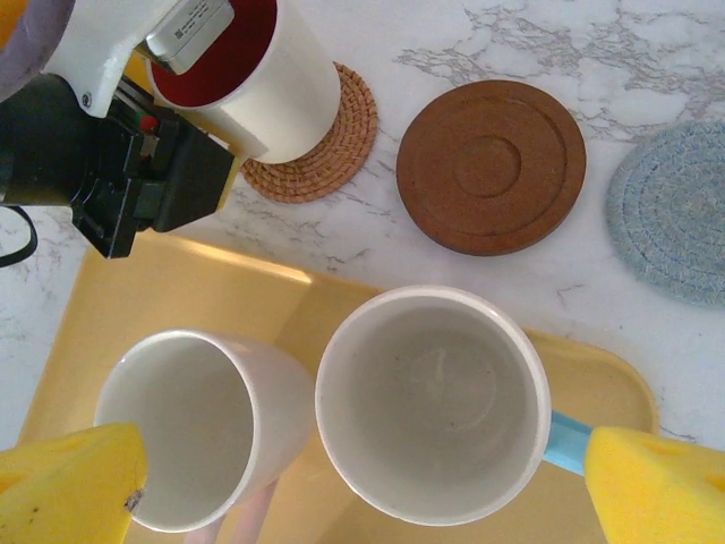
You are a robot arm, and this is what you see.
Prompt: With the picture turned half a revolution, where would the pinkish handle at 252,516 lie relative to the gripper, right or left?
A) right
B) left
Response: A)

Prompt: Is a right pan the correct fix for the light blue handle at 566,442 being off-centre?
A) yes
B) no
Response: A)

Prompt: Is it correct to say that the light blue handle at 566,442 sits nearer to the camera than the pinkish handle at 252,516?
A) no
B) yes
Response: B)

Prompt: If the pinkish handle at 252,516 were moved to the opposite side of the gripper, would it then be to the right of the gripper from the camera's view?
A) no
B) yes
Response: B)

